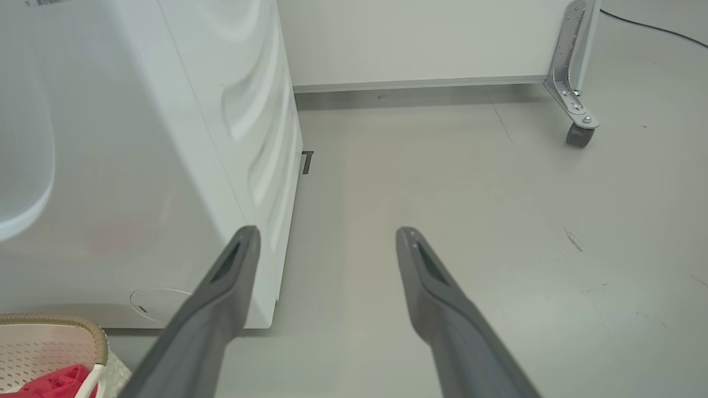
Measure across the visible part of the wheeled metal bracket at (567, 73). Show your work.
Physical span ~ 24.6 cm
Edges: (562, 22), (576, 145)
Span in pixels = sqrt((576 - 562)**2 + (145 - 22)**2) = 124 px
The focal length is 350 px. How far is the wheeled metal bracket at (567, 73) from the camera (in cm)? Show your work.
Depth = focal length * physical span / span in pixels = 350 * 24.6 / 124 = 69.4 cm
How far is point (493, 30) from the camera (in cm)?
69.2
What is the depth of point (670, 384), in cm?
36.3
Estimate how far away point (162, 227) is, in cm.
30.8
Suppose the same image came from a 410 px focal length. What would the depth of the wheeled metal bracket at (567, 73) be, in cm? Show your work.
Depth = focal length * physical span / span in pixels = 410 * 24.6 / 124 = 81.3 cm
